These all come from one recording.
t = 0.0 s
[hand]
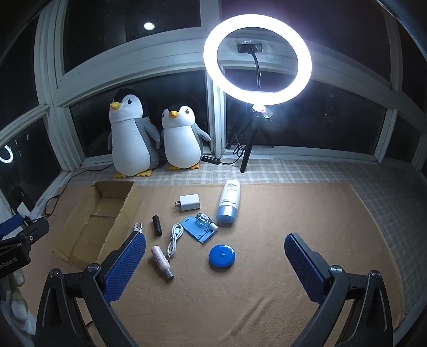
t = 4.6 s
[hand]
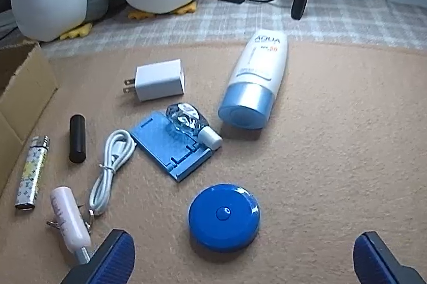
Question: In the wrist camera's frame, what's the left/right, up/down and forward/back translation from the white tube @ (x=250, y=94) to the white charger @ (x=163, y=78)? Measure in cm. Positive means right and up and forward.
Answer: [-8.4, 2.3, 3.1]

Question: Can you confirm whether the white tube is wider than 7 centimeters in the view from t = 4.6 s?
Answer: no

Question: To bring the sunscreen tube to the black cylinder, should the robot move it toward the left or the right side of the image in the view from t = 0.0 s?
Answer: left

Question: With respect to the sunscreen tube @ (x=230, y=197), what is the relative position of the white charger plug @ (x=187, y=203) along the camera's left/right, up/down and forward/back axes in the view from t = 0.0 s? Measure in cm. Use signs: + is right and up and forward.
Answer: [-10.4, -1.4, -0.3]

